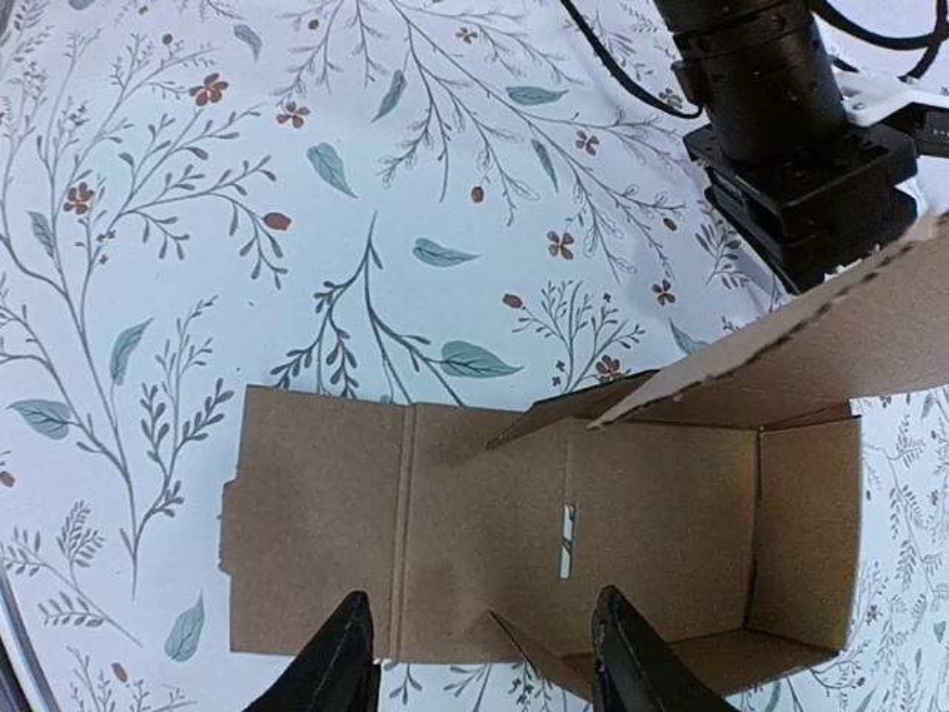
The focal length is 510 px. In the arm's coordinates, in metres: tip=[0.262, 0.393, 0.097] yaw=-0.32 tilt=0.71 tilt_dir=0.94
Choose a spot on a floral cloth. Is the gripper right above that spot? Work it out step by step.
Floral cloth: at (401, 200)
Spot straight below the gripper: (423, 553)
Error right in the picture: about -0.010 m
Error up in the picture: about 0.138 m
Picture right, in the arm's axes = (cos(yaw), sin(yaw)) = (cos(-0.32), sin(-0.32)) = (0.949, -0.315)
Picture up, in the arm's axes = (-sin(yaw), cos(yaw)) = (0.315, 0.949)
Move = error right * picture right + error up * picture up = -0.010 * (0.949, -0.315) + 0.138 * (0.315, 0.949) = (0.034, 0.134) m
New position = tip + move = (0.262, 0.393) + (0.034, 0.134) = (0.296, 0.527) m
Length of the move = sqrt(0.034^2 + 0.134^2) = 0.138 m
Lined up (within 0.02 m)? 0.138 >= 0.02, so no
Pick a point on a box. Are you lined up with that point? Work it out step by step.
Box: at (693, 485)
Spot straight below the gripper: (423, 553)
Error right in the picture: about 0.119 m
Error up in the picture: about 0.018 m
Picture right, in the arm's axes = (cos(yaw), sin(yaw)) = (cos(-0.32), sin(-0.32)) = (0.949, -0.315)
Picture up, in the arm's axes = (-sin(yaw), cos(yaw)) = (0.315, 0.949)
Move = error right * picture right + error up * picture up = 0.119 * (0.949, -0.315) + 0.018 * (0.315, 0.949) = (0.119, -0.020) m
New position = tip + move = (0.262, 0.393) + (0.119, -0.020) = (0.381, 0.373) m
Length of the move = sqrt(0.119^2 + (-0.020)^2) = 0.121 m
Lined up (within 0.02 m)? 0.121 >= 0.02, so no
